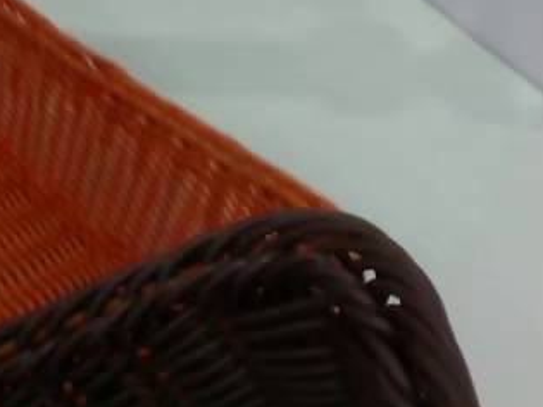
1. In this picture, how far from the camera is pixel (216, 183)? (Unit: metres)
0.495 m.
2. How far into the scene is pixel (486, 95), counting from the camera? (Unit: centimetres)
68.2 cm.
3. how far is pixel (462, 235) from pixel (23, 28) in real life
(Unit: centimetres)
26.8 cm.
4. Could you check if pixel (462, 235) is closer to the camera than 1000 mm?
Yes.
